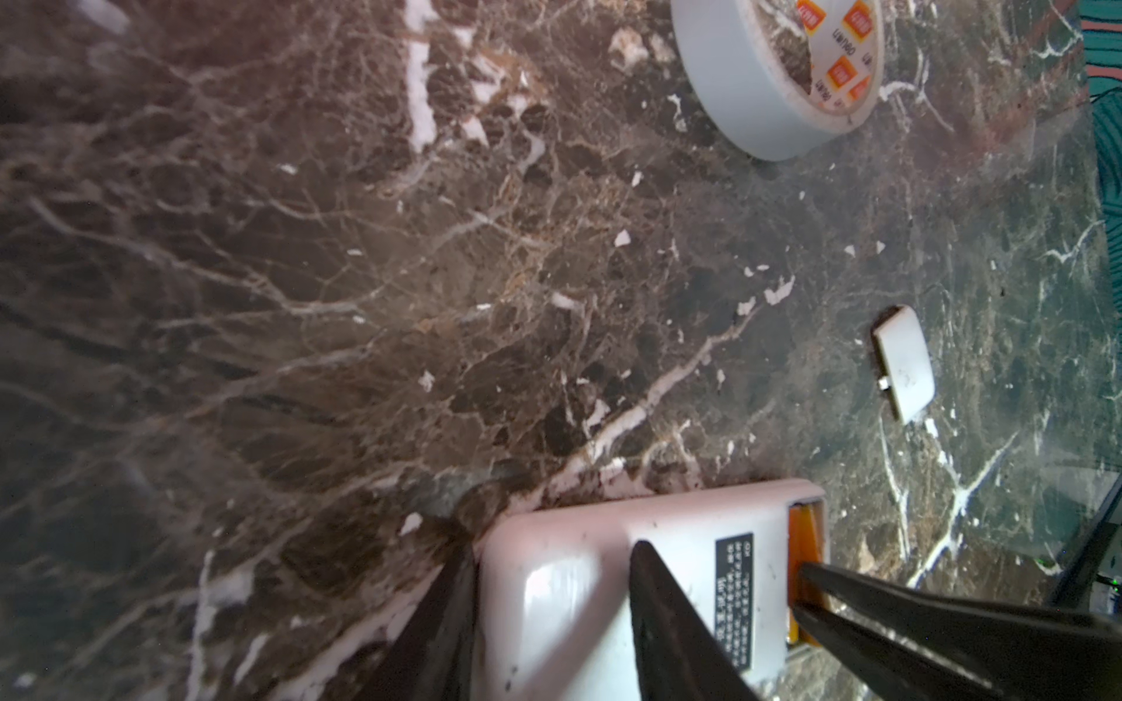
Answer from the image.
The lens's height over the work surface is 3.9 inches.
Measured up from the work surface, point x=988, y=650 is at 2.4 inches.
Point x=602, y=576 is 0.7 inches above the work surface.
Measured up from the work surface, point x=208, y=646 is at 0.0 inches.
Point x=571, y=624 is 0.7 inches above the work surface.
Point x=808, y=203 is 0.0 inches above the work surface.
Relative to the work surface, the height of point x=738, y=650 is 0.7 inches.
